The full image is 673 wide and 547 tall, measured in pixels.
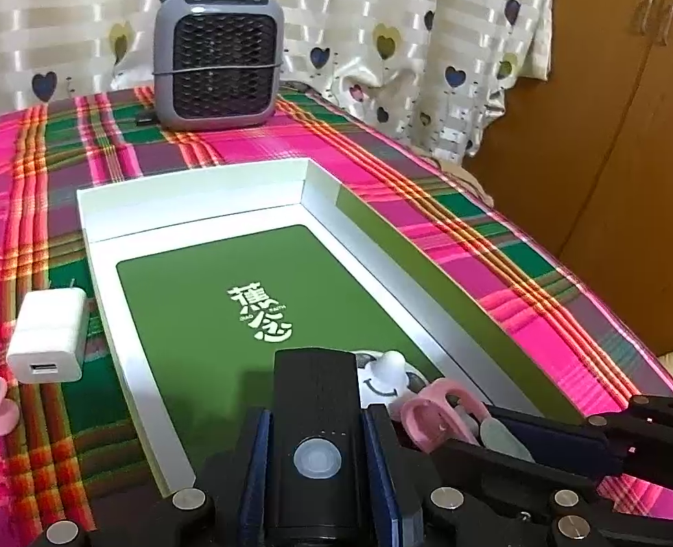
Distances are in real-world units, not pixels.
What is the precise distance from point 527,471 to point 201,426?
115 millimetres

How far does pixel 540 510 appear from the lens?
0.297 feet

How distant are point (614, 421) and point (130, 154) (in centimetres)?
35.8

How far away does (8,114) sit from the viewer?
1.205ft

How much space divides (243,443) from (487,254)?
0.781 feet

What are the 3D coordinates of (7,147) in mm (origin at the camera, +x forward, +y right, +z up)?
(299, -307, 128)

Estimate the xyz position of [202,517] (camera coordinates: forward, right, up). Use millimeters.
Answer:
(67, -25, -46)

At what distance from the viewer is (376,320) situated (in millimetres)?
209

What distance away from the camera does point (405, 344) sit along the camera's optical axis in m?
0.201

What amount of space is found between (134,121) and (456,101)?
0.735 m

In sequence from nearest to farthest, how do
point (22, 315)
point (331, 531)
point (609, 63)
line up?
1. point (331, 531)
2. point (22, 315)
3. point (609, 63)

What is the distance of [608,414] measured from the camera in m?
0.120

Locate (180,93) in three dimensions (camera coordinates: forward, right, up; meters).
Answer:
(0.328, -0.133, 0.160)

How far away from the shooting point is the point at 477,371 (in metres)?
0.187

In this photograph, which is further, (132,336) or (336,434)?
(132,336)

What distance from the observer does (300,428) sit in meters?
0.104

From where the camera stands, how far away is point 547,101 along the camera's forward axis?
836 mm

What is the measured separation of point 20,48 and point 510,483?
695 millimetres

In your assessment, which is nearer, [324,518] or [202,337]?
[324,518]

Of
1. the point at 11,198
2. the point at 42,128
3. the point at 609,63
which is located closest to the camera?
the point at 11,198

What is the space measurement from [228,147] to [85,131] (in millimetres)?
152

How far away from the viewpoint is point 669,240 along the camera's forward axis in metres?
0.674

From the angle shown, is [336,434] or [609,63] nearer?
[336,434]
